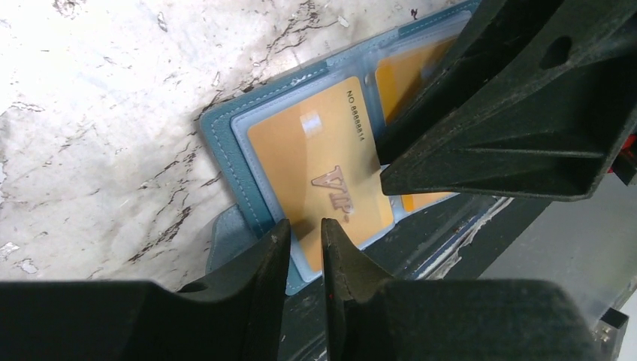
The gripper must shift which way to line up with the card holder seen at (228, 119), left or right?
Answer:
Should be left.
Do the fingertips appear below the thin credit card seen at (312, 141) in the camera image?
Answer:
Yes.
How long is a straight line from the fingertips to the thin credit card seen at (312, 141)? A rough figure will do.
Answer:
Something like 4 cm.
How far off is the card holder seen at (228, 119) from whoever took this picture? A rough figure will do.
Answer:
Around 12 cm.
